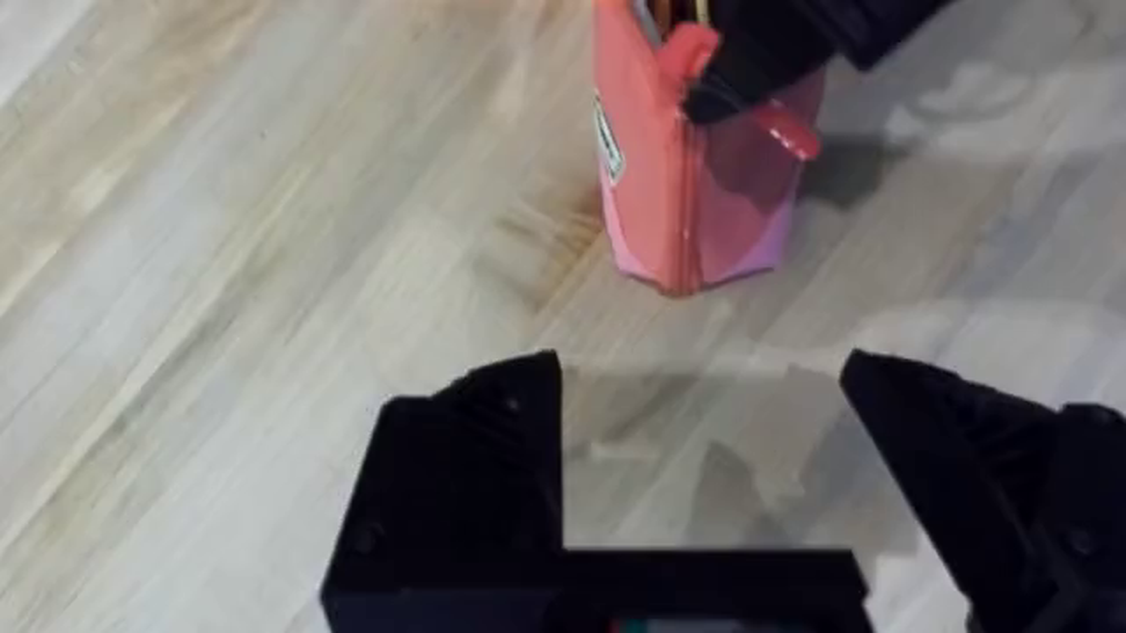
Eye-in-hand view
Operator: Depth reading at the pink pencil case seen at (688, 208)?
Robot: Roughly 239 millimeters.
